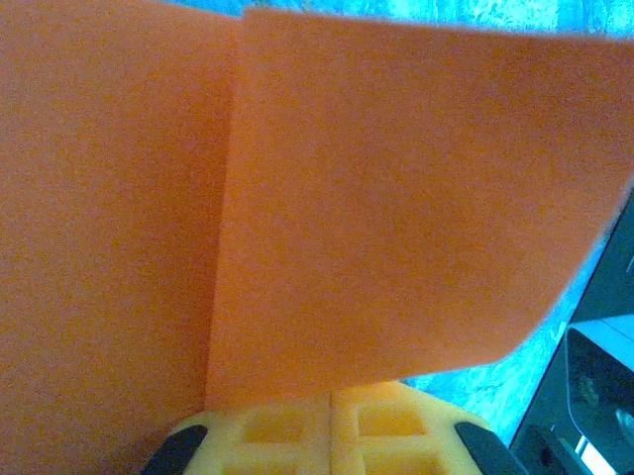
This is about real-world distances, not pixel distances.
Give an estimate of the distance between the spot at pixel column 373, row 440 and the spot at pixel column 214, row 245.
38 millimetres
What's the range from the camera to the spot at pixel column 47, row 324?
46 millimetres
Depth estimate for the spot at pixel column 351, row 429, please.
61 millimetres
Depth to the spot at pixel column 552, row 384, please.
321 millimetres
